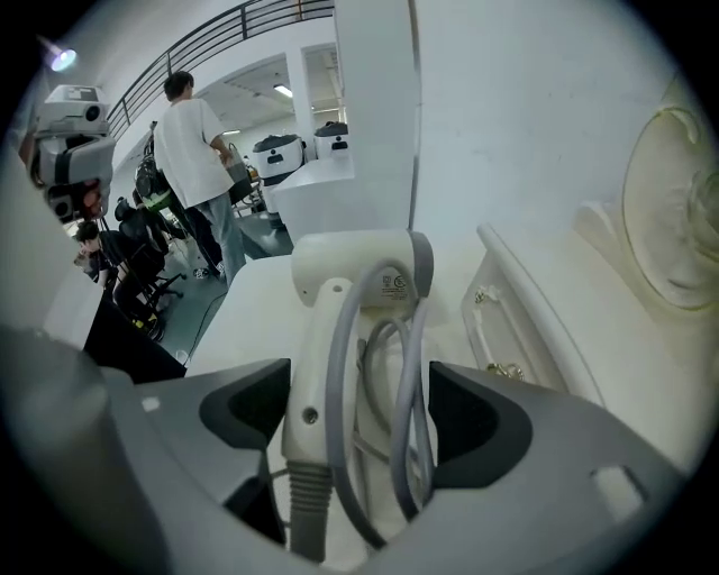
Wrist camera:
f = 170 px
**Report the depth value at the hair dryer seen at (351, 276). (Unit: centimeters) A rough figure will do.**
13 cm

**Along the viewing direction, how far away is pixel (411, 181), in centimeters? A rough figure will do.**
61 cm

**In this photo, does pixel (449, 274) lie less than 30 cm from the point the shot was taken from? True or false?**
True

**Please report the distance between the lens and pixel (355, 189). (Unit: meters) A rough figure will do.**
0.64 m

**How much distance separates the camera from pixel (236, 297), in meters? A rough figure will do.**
0.20 m

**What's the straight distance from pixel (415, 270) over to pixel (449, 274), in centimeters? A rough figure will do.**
10 cm

